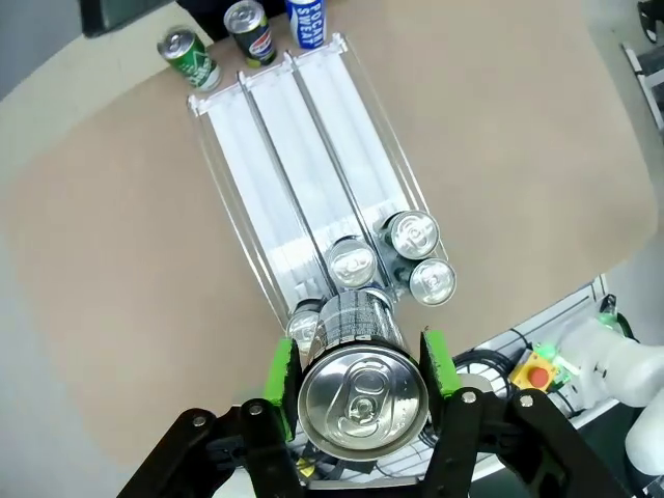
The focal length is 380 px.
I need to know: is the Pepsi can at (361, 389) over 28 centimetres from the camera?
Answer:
No.
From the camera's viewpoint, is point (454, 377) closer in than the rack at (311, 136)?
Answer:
Yes.
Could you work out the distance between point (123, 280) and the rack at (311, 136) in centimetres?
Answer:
36.9 centimetres.
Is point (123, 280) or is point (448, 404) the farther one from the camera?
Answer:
Point (123, 280).
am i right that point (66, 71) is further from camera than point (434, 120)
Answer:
Yes.
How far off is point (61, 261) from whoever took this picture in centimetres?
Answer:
53.9 centimetres.
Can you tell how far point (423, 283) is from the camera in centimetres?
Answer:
38.8 centimetres.
